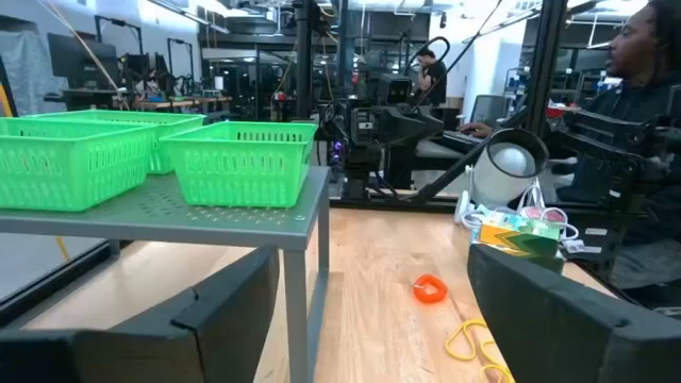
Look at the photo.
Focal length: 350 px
Of the pair point (x=603, y=318) and point (x=226, y=28), the one farther out is point (x=226, y=28).
The depth of point (x=412, y=339) is 37cm.
When point (x=254, y=129) and point (x=134, y=26) are compared by camera distance, the farther is point (x=134, y=26).
The vector from point (x=226, y=28) to point (x=134, y=26) has a length of 105cm.
distance from point (x=521, y=67) to point (x=603, y=318) is roughly 441cm
From where the picture was taken, point (x=118, y=31) is about 395cm away.
Along the camera's viewing axis, point (x=521, y=67) is 376cm out.
